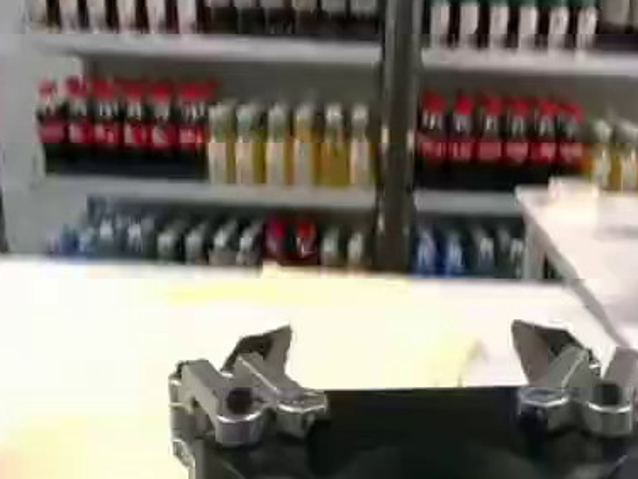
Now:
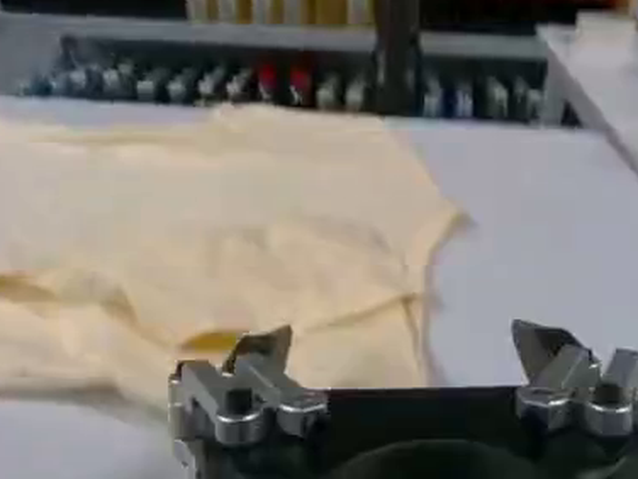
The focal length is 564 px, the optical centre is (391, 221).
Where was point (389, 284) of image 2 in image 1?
hidden
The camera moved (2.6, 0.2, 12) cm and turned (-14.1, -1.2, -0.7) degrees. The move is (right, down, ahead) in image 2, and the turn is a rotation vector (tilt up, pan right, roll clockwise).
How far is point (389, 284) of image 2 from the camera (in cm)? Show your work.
Match in image 1: hidden, so can't triangulate
Depth ≈ 33.3 cm
